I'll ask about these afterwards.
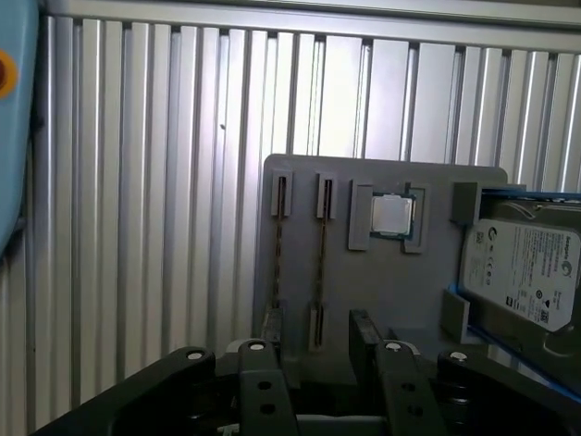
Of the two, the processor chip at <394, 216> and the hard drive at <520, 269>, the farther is the processor chip.
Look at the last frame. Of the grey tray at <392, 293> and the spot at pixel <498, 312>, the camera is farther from the grey tray at <392, 293>.
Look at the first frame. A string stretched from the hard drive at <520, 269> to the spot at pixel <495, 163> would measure 0.12 metres.
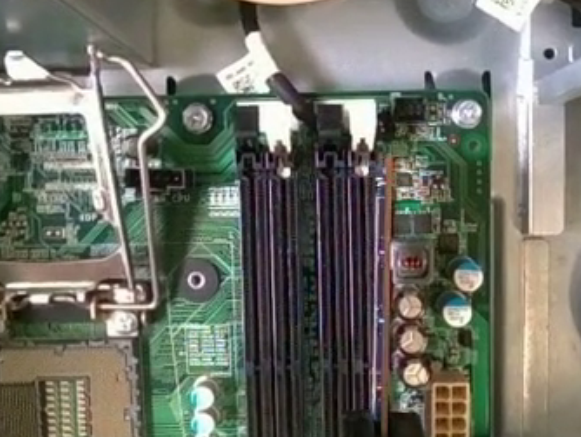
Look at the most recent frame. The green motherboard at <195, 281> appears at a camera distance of 0.19 metres.
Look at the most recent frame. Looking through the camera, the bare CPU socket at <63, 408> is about 0.19 metres away.
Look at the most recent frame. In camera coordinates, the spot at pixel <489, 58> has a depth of 0.19 metres.
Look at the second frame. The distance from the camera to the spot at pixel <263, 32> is 0.19 metres.
